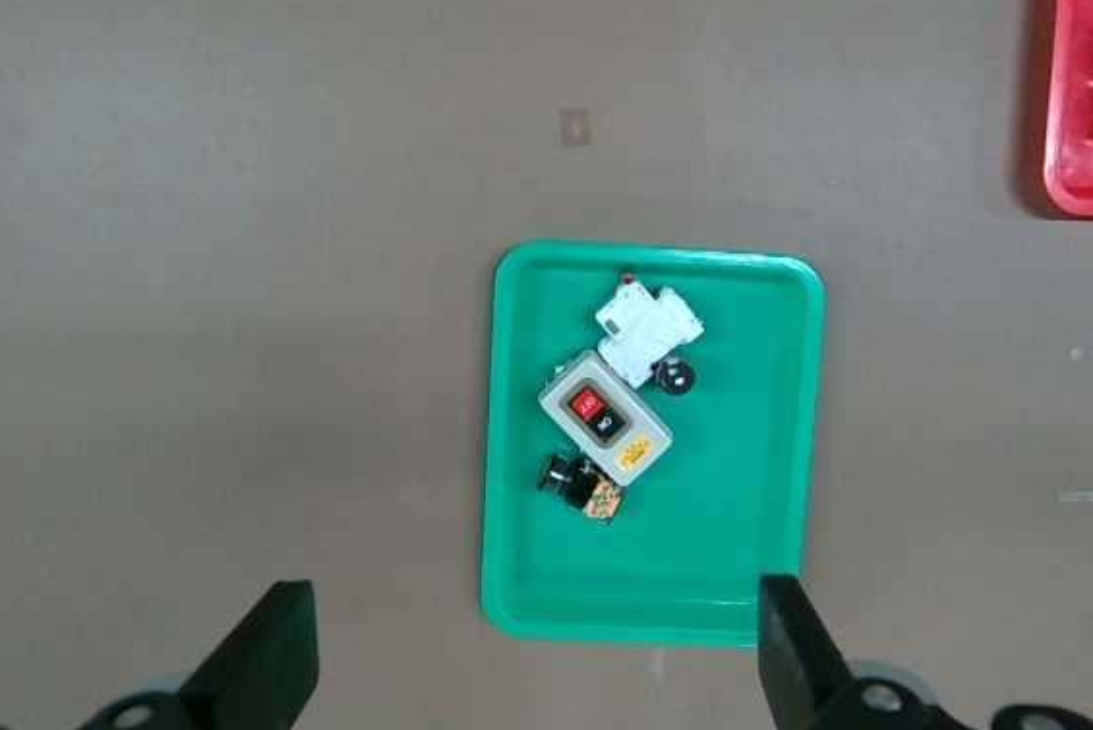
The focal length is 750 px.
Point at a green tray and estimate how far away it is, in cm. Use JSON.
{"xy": [515, 417], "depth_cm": 61.4}
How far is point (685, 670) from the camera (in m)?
0.663
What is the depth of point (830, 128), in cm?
61.0
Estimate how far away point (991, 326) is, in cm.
63.1
